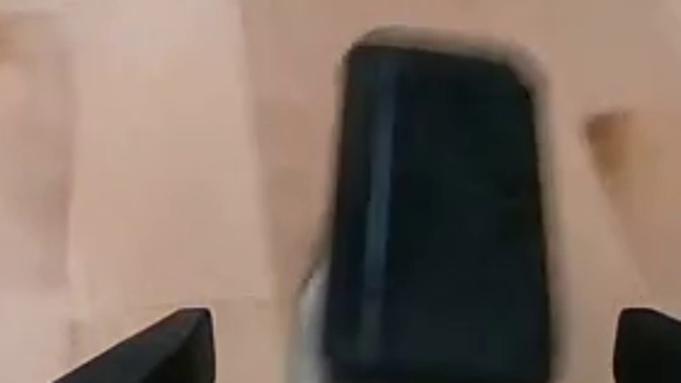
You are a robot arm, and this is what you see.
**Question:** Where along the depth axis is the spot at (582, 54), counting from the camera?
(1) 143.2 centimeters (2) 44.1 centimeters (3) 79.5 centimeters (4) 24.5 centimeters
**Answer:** 4

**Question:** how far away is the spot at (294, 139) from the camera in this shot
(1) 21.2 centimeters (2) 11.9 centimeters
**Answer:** 1

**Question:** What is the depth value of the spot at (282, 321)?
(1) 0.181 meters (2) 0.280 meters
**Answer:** 1

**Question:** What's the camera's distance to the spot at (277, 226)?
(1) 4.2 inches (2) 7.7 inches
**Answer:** 2

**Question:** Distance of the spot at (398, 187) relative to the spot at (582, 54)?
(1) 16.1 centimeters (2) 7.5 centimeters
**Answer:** 1

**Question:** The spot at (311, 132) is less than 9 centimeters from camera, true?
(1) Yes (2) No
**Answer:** 2

